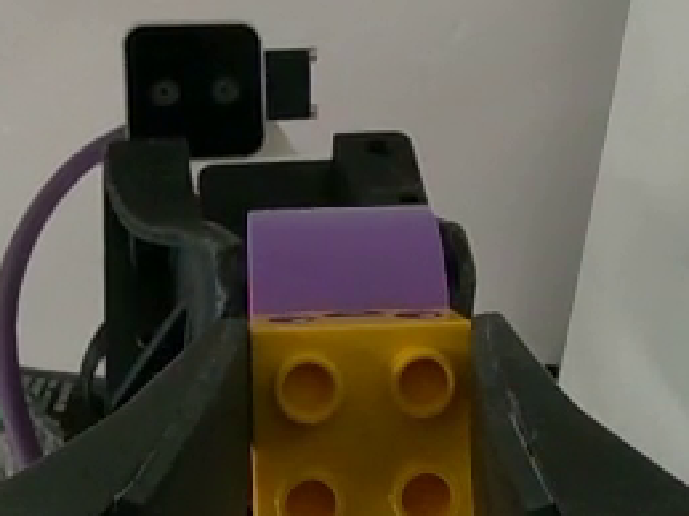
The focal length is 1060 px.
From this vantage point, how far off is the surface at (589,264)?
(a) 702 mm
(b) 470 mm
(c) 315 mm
a
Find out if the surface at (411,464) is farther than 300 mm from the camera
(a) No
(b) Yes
a
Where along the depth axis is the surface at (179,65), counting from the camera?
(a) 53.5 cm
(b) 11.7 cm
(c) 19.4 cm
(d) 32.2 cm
d
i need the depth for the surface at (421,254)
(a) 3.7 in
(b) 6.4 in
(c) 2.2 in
b
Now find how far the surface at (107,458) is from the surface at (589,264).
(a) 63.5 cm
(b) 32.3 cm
a
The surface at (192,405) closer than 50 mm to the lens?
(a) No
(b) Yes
a
